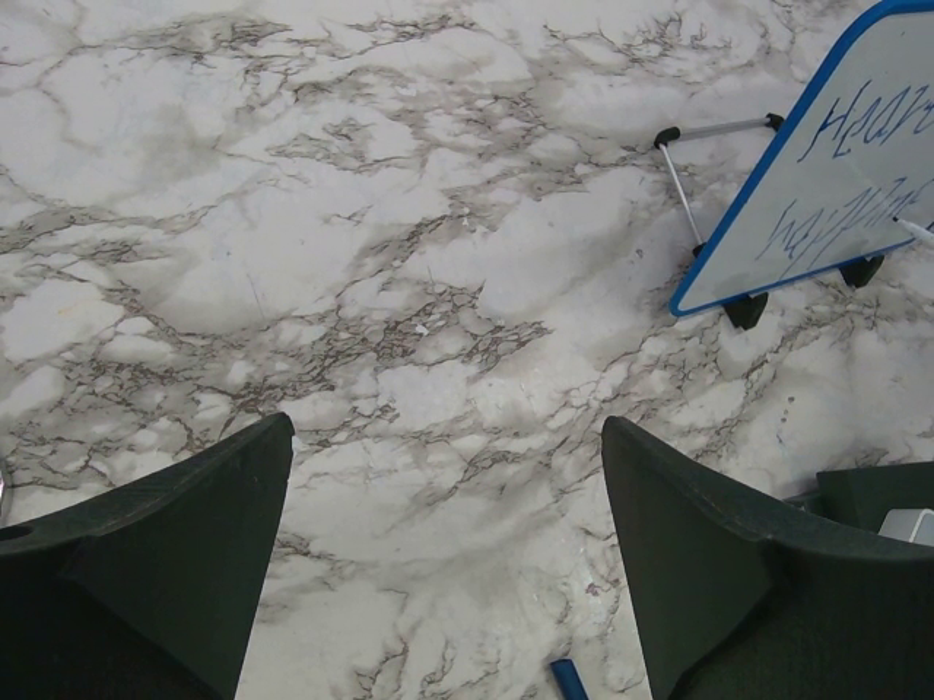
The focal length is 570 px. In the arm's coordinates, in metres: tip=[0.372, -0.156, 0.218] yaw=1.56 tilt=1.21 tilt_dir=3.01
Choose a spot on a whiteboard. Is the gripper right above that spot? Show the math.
Whiteboard: at (848, 166)
Spot straight below the gripper: (356, 492)
Error right in the image ≈ 0.266 m
Error up in the image ≈ 0.187 m
Image right, in the arm's axes = (cos(yaw), sin(yaw)) = (cos(1.56), sin(1.56)) = (0.011, 1.000)
Image up, in the arm's axes = (-sin(yaw), cos(yaw)) = (-1.000, 0.011)
Move = error right × image right + error up × image up = 0.266 × (0.011, 1.000) + 0.187 × (-1.000, 0.011) = (-0.184, 0.268) m
Target = tip + move = (0.372, -0.156) + (-0.184, 0.268) = (0.188, 0.112) m
Distance to move = √((-0.184)² + 0.268²) = 0.325 m
Lined up (within 0.02 m)? 0.325 ≥ 0.02, so no
